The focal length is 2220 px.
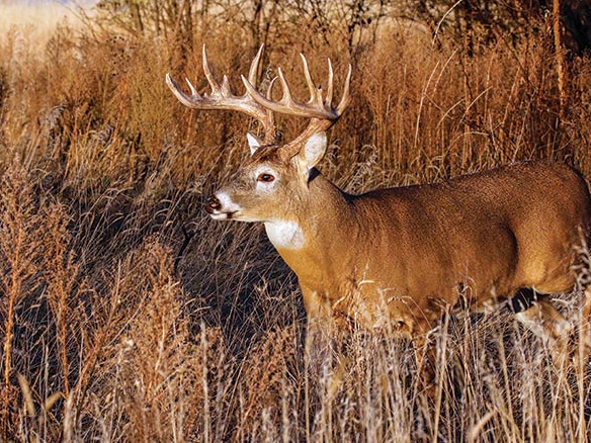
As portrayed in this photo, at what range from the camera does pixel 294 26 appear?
19.3m

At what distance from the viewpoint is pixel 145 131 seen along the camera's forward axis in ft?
52.4

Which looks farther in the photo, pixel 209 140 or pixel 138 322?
pixel 209 140

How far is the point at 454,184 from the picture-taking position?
1037 centimetres

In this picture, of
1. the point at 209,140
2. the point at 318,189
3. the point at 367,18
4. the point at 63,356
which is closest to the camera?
the point at 63,356

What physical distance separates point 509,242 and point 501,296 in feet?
0.91

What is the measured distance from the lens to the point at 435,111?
15811mm

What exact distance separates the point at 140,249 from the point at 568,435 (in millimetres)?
5186

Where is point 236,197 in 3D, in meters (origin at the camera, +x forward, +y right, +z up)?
(9.55, -0.25, 0.10)

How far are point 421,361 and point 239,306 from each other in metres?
3.35

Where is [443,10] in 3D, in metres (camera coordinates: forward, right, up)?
(21.57, 1.44, 2.05)

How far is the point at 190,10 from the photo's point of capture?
1977cm

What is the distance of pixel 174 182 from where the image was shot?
15.1m

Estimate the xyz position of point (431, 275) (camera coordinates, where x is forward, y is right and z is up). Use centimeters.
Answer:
(962, 59, -23)

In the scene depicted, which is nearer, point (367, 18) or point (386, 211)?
point (386, 211)

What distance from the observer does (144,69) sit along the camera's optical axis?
16.3 meters

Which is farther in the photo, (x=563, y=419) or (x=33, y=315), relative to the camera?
(x=33, y=315)

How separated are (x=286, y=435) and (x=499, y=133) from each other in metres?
9.31

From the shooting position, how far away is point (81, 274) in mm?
11838

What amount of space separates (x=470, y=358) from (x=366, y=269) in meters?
0.81

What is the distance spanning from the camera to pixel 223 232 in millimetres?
13344

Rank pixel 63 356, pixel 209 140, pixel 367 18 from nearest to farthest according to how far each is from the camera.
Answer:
pixel 63 356
pixel 209 140
pixel 367 18

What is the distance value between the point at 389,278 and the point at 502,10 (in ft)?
38.3
